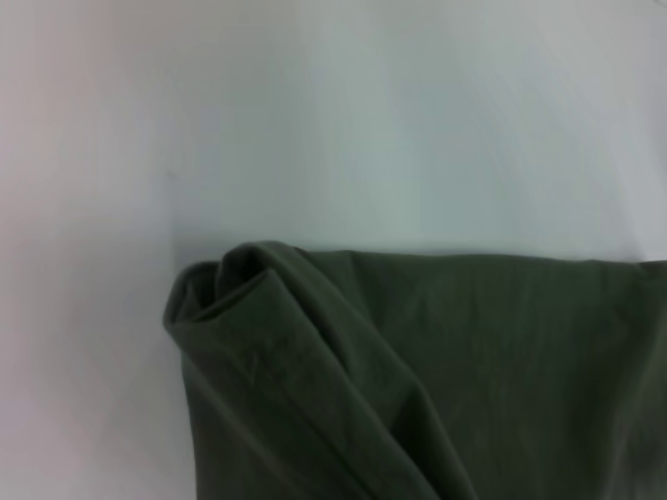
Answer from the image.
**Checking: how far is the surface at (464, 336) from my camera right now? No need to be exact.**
0.34 m

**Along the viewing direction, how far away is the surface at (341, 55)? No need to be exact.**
0.35 m

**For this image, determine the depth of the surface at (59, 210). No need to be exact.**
0.24 m

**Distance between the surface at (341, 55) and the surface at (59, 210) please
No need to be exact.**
0.18 m

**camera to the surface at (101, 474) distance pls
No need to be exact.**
0.23 m

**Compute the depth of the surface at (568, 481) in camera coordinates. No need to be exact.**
0.35 m

